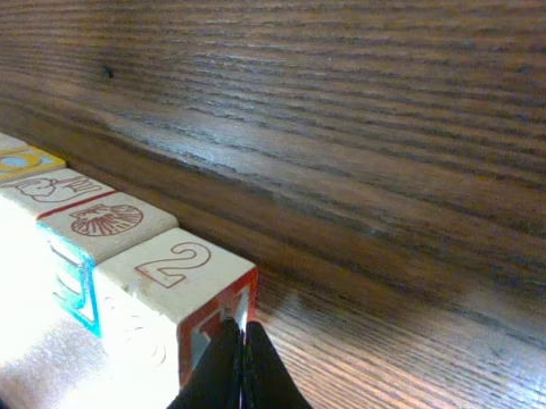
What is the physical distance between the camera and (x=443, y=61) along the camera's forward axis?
64 mm

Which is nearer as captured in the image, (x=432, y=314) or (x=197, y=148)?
(x=432, y=314)

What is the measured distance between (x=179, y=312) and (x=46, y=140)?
0.360 feet

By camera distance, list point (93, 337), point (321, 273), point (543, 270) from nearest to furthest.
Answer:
point (543, 270), point (321, 273), point (93, 337)

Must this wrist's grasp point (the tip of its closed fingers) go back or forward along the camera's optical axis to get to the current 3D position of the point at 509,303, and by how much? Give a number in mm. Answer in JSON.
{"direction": "back", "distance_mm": 24}

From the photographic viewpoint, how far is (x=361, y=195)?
0.08 m

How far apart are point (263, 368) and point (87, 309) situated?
0.193 feet

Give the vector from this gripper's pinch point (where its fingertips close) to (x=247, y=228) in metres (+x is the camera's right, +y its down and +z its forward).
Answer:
(0.002, -0.028, 0.005)

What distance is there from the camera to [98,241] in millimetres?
96

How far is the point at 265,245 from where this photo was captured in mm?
98

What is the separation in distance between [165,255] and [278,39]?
60 mm

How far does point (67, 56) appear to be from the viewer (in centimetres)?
11.9

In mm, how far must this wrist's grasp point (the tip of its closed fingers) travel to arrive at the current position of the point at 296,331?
17

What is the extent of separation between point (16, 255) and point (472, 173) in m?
0.13

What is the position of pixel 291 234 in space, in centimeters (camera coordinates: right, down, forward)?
(0.4, 0.7, 9.2)

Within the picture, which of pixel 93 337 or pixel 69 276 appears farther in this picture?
pixel 93 337

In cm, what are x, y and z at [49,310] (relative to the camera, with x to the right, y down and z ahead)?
(-13.0, 6.2, 20.2)

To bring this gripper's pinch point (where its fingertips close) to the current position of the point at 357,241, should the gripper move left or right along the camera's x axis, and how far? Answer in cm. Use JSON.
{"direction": "right", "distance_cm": 2.7}

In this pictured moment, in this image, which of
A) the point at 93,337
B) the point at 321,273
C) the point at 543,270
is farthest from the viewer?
the point at 93,337

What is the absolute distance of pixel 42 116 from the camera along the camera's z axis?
0.14 meters

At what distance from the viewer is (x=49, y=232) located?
9.8 cm

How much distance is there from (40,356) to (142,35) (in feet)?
0.79

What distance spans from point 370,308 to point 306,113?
0.05 metres

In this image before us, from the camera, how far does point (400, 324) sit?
84 mm

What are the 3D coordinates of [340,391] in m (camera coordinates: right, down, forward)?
(0.018, 0.050, 0.099)

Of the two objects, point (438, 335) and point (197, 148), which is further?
point (197, 148)

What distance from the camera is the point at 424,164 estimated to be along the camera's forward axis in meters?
0.07
